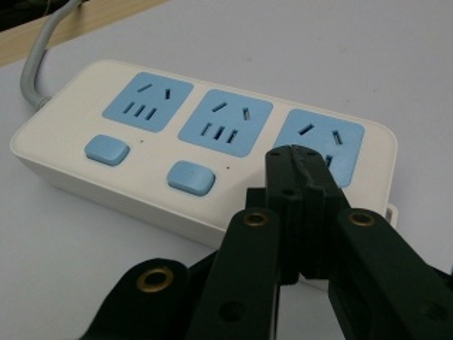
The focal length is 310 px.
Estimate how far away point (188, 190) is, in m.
0.119
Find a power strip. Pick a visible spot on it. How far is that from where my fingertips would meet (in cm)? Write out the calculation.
Where the fingertips would meet: pixel (295, 190), depth ≈ 11.4 cm
Power strip: pixel (145, 133), depth ≈ 13.7 cm
Forward = object depth − fingertip depth = 13.7 − 11.4 = 2.3 cm
Right of the fingertips ≈ -6.5 cm
Down from the fingertips ≈ -2.4 cm
Total distance = √(forward² + right² + down²) = √(2.3² + (-6.5)² + (-2.4)²) = 7.3 cm
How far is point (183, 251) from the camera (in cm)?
13.7
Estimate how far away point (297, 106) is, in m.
0.141
